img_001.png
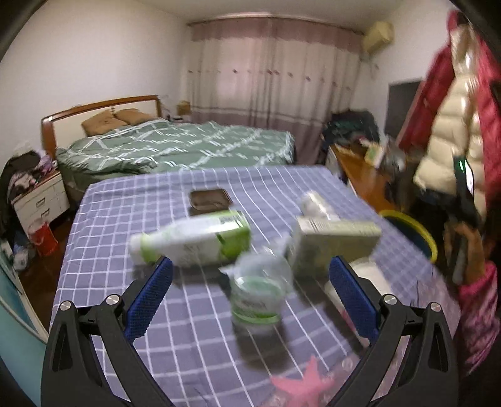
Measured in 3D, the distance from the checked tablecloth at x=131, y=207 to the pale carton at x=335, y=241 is 351 millimetres.
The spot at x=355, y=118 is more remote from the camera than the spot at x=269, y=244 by 1818 millimetres.
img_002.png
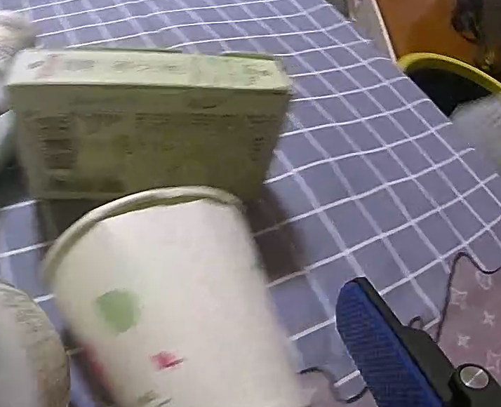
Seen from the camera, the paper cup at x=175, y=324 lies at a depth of 122 millimetres.
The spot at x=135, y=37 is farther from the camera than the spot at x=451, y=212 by 53 millimetres.
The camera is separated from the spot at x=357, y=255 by 217 millimetres.
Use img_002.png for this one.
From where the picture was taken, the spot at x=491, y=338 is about 200 millimetres away.
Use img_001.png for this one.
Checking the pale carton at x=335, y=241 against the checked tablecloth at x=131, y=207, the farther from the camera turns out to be the checked tablecloth.
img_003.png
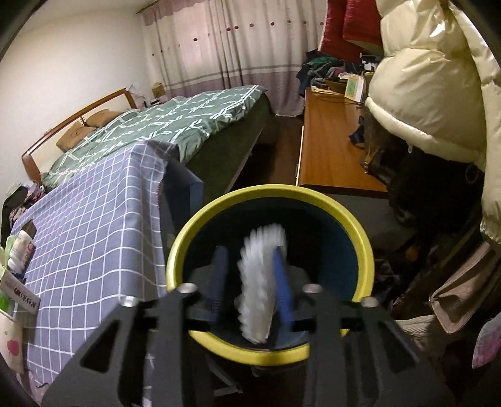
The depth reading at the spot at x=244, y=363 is 120 millimetres.
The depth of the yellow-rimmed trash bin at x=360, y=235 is 197 millimetres.
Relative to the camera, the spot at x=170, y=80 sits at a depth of 2557 millimetres.
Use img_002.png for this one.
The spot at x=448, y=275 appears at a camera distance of 220 millimetres.
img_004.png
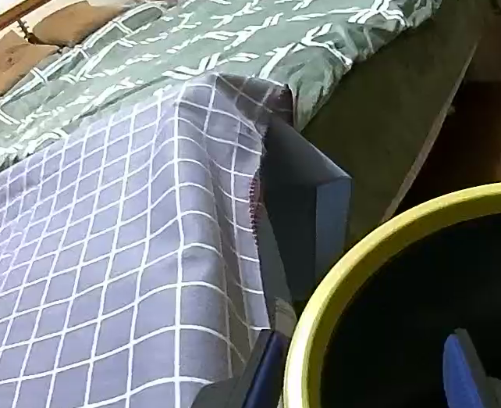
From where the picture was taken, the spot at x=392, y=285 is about 278 millimetres away.
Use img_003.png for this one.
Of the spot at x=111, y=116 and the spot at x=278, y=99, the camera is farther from the spot at x=278, y=99.
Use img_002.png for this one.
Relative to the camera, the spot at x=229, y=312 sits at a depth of 130 millimetres.
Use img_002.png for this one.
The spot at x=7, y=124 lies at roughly 189 millimetres from the camera.
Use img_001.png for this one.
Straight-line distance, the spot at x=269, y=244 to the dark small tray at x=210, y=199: 140 millimetres.
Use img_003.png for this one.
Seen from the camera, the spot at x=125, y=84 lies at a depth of 2165 millimetres.
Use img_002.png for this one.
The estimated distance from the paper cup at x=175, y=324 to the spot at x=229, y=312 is 17 millimetres.
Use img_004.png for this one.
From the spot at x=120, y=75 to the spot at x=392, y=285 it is 1457 millimetres.
